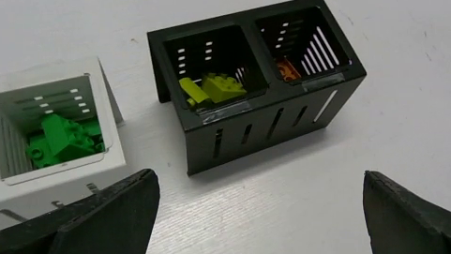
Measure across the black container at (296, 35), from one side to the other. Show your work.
Real size: about 15.3 cm
Edges: (236, 13), (281, 140)
Apparent size = sqrt((281 - 236)^2 + (140 - 13)^2) = 135 px
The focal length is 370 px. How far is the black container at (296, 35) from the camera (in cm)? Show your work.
Depth = focal length * real size / apparent size = 370 * 15.3 / 135 = 41.9 cm
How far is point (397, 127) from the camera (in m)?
0.506
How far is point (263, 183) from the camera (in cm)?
43.8
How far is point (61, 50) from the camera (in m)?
0.455
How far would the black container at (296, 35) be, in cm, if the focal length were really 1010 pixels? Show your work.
Depth = focal length * real size / apparent size = 1010 * 15.3 / 135 = 114.5 cm
